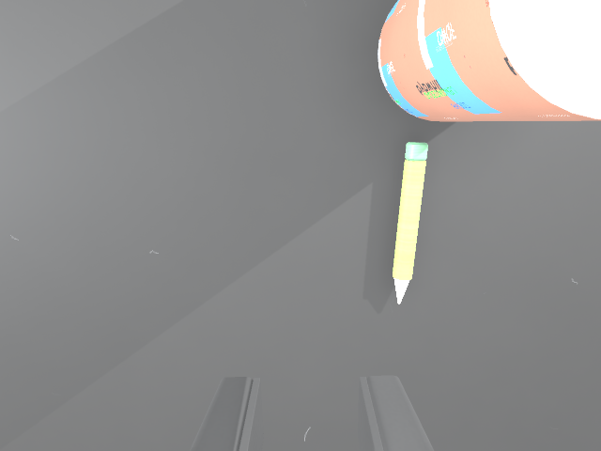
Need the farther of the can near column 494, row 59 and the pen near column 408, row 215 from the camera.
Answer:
The pen
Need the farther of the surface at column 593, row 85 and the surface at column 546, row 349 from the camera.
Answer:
The surface at column 546, row 349
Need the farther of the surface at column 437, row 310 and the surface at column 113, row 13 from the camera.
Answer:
The surface at column 437, row 310
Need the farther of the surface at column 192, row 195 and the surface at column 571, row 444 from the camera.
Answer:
The surface at column 571, row 444
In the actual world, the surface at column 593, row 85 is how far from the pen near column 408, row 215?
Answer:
About 4.9 inches
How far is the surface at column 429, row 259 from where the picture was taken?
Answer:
About 8.6 inches
